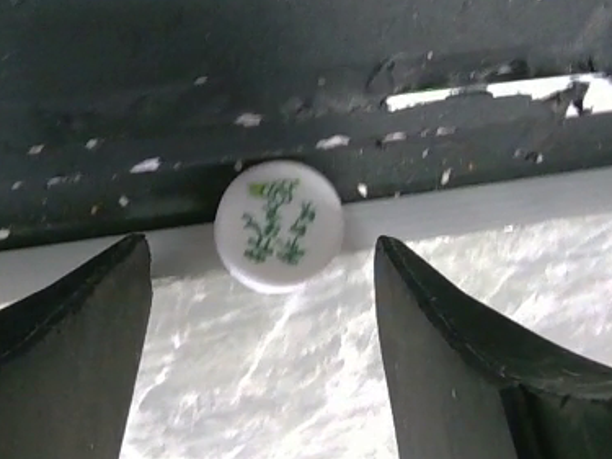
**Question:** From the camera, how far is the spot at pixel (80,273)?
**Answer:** 11.3 centimeters

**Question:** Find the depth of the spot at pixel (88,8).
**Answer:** 10.1 centimeters

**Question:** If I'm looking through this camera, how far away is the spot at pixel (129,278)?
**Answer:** 12.8 centimeters

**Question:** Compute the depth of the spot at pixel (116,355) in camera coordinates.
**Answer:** 12.0 centimeters

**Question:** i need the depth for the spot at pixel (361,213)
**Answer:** 16.1 centimeters

